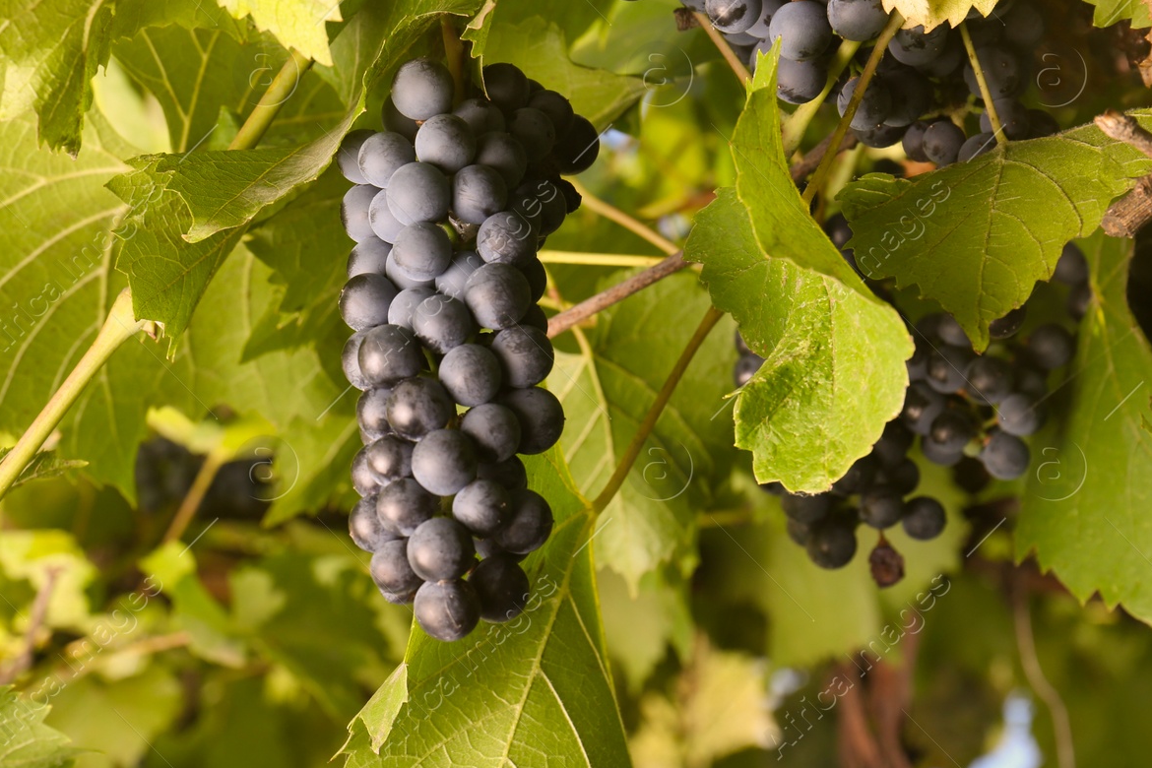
length estimate for the ripe grape bunch located at (452, 334):
150 mm
sensor-to-ripe grape bunch located at (452, 334) distance:
367 mm
